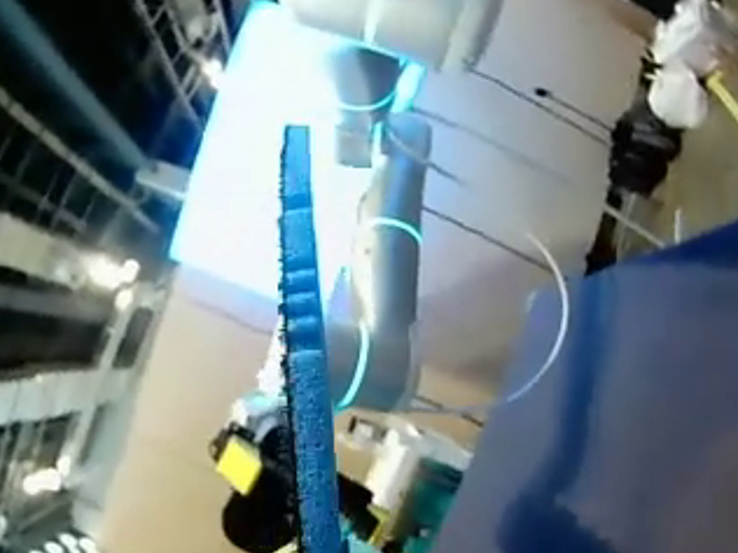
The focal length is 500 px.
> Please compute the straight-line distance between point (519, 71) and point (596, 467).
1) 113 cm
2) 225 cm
2)
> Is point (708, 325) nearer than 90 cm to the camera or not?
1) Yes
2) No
1)
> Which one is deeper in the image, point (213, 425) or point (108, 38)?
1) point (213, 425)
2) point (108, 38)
2)
